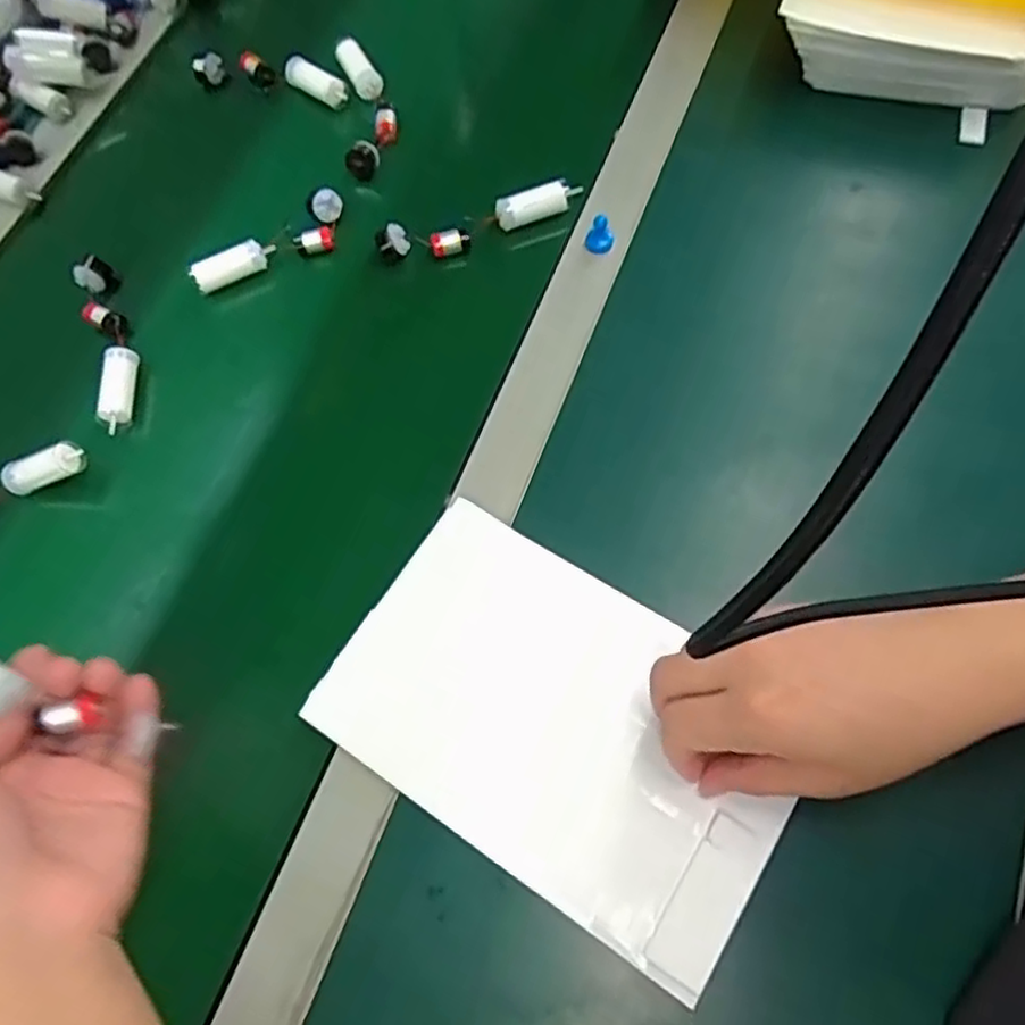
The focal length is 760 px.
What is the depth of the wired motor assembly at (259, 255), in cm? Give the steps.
Edges: (199, 292), (344, 206)
True size ~ 11.9 cm
Size in pixels = sqrt((344 - 199)**2 + (292 - 206)**2) = 169 px
Distance = focal length * true size / size in pixels = 760 * 11.9 / 169 = 53.5 cm
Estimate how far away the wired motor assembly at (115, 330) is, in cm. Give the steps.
Edges: (96, 255), (124, 428)
True size ~ 11.9 cm
Size in pixels = sqrt((124 - 96)**2 + (428 - 255)**2) = 175 px
Distance = focal length * true size / size in pixels = 760 * 11.9 / 175 = 51.7 cm
